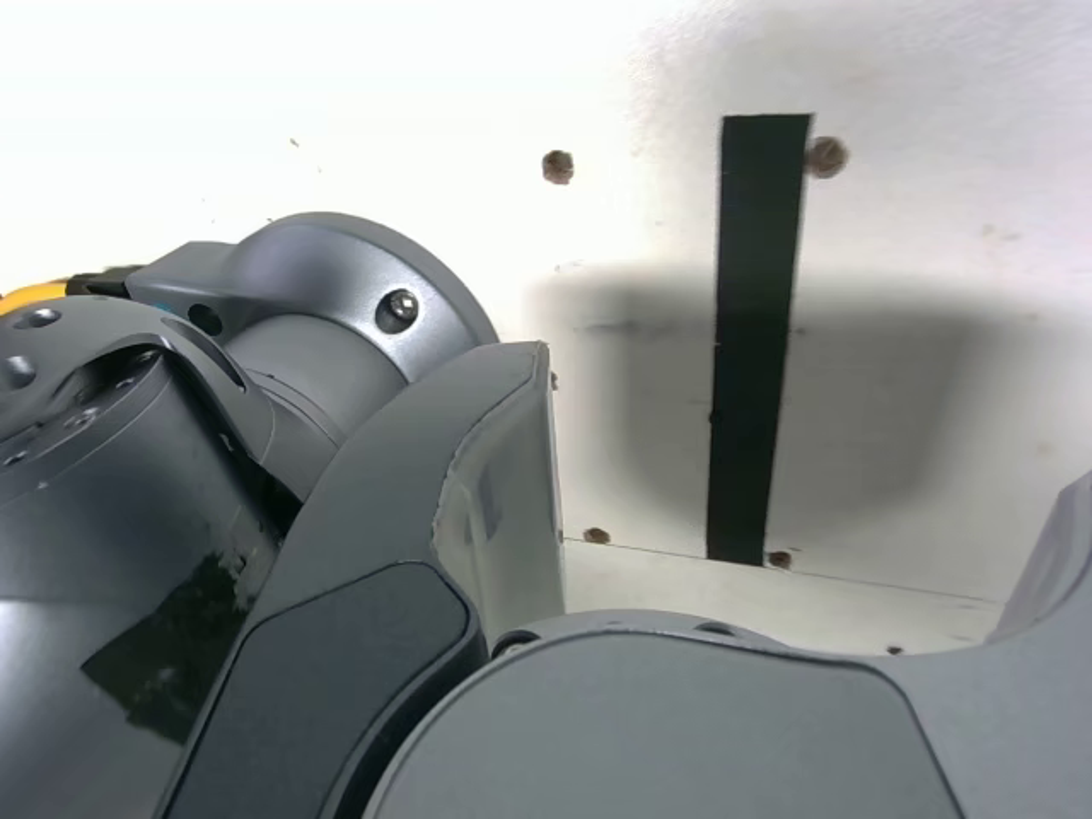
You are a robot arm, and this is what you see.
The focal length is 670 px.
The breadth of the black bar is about 0.02 m.
